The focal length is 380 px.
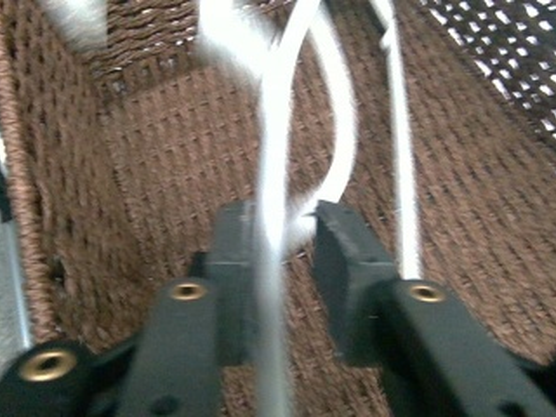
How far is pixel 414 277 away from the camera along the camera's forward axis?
22.4 centimetres

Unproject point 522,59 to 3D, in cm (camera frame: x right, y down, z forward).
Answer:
(14.8, -9.0, 23.9)

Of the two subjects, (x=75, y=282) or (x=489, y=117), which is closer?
(x=75, y=282)

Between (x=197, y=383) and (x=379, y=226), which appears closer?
(x=197, y=383)

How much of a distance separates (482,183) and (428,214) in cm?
4.1

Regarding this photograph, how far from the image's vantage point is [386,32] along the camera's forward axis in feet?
0.935

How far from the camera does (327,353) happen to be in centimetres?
21.2

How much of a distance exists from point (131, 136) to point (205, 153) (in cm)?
5.7

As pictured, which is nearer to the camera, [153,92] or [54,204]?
[54,204]

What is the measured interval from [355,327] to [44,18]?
0.786ft

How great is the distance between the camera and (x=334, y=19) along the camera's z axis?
296 mm

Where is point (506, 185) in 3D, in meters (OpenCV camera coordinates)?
(0.142, -0.015, 0.244)

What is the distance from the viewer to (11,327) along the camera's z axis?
875 mm

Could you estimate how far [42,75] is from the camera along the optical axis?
0.171 meters

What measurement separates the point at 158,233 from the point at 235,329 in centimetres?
17.0

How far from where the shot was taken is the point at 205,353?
5.6 centimetres

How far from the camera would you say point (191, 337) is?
2.33 inches

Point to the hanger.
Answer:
[271,157]
